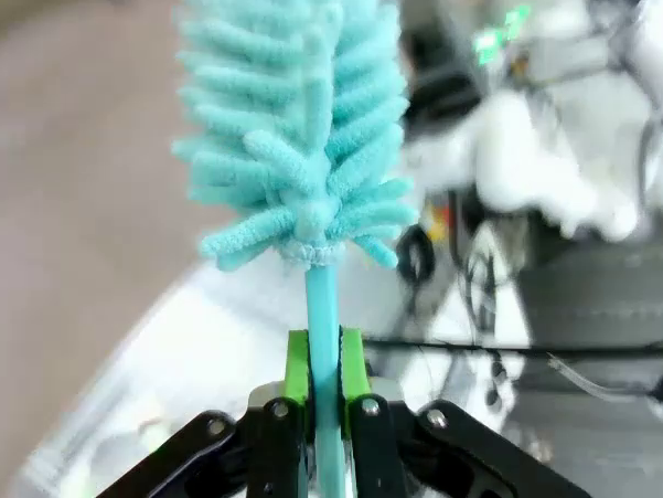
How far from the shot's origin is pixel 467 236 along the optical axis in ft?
3.547

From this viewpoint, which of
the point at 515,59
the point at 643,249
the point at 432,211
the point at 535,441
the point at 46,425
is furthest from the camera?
the point at 643,249

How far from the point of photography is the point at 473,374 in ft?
3.431

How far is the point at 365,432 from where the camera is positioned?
0.307 feet

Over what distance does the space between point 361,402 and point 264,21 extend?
10.7cm

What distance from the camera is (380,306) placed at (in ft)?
3.131

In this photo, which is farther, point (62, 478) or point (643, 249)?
point (643, 249)

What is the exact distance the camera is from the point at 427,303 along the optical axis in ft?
3.330

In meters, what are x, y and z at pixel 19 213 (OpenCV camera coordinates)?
(-0.338, -0.041, 0.341)

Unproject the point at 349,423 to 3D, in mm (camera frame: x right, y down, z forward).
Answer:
(5, 47, 101)

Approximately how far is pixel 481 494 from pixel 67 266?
0.444 m

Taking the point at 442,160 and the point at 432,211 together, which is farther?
the point at 432,211

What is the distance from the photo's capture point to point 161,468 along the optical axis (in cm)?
7.8

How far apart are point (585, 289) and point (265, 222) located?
3484 mm

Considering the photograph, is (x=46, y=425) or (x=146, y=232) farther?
(x=146, y=232)

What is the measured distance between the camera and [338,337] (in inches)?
5.39

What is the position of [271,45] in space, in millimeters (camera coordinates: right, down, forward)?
(-15, -52, 93)

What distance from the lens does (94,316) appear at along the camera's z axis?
1.294ft

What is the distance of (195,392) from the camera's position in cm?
61.3

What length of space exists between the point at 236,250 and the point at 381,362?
812mm

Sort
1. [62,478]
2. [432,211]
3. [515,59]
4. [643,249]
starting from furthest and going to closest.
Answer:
1. [643,249]
2. [515,59]
3. [432,211]
4. [62,478]

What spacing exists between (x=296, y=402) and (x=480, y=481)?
5.4 cm

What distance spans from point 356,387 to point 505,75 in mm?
2080
